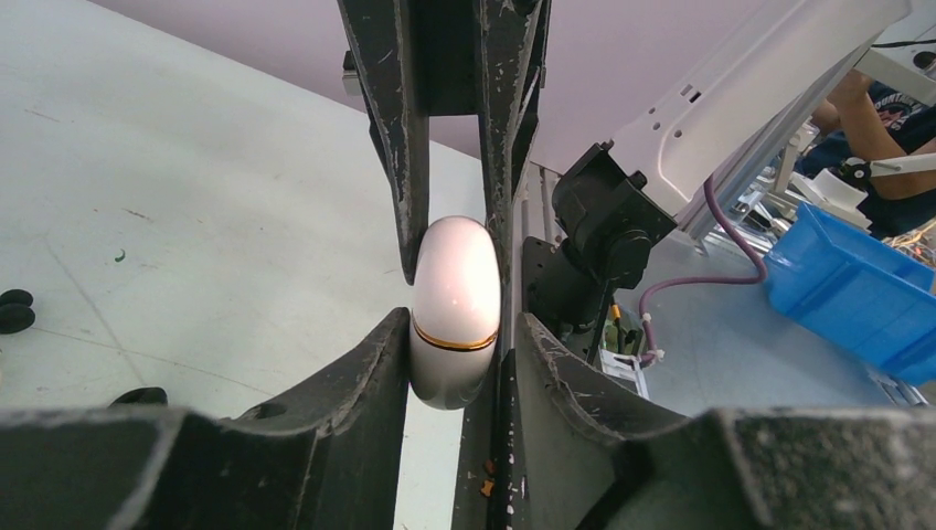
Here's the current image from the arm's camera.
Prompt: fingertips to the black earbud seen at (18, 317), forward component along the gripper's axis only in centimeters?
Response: It's 5.8 centimetres.

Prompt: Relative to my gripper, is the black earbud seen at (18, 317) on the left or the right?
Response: I'd say left.

